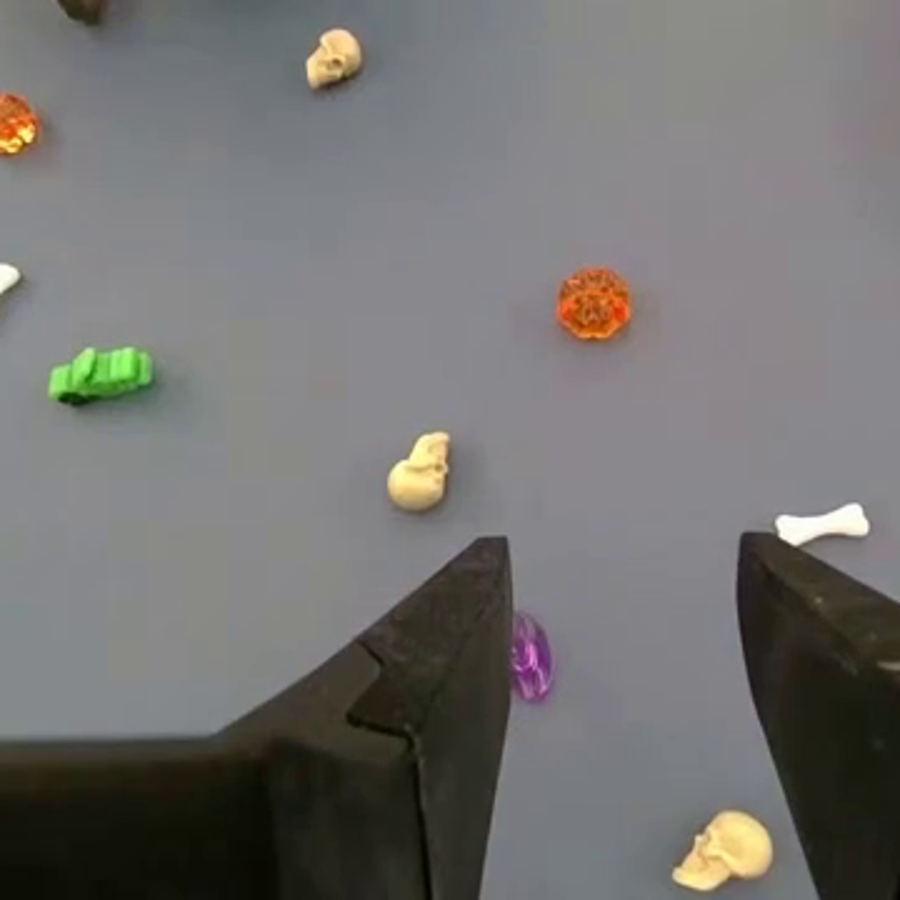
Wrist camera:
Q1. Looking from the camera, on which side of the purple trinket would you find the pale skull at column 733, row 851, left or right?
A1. right

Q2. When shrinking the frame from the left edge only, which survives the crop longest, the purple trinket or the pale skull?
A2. the pale skull

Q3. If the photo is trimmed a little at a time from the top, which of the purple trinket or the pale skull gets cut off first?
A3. the purple trinket

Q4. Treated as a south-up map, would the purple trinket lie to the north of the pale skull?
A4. no

